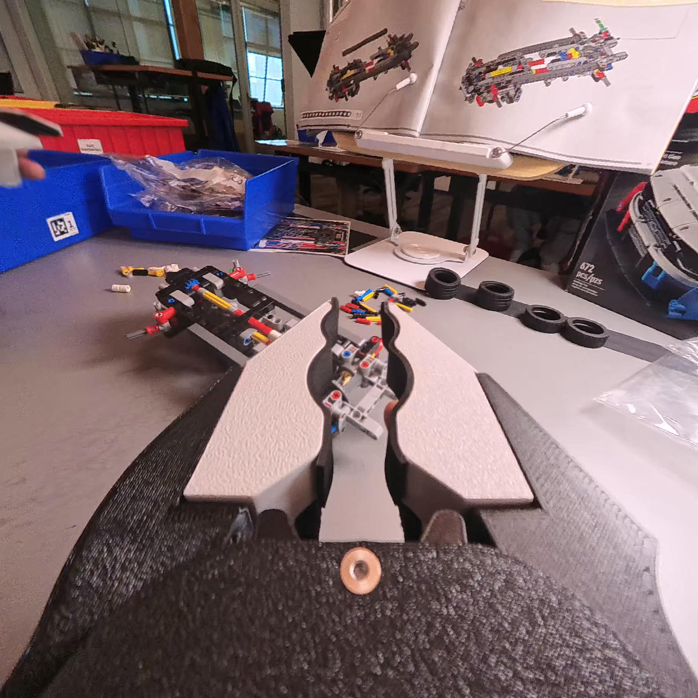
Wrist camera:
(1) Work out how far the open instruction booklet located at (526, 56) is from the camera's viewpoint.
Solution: 33.8 cm
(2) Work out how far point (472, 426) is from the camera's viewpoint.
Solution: 7.7 cm
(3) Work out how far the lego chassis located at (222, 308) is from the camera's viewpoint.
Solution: 26.5 cm
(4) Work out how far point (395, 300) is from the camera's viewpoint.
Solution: 40.2 cm
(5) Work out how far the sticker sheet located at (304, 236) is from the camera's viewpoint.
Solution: 59.6 cm
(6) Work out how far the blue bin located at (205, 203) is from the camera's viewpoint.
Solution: 51.8 cm
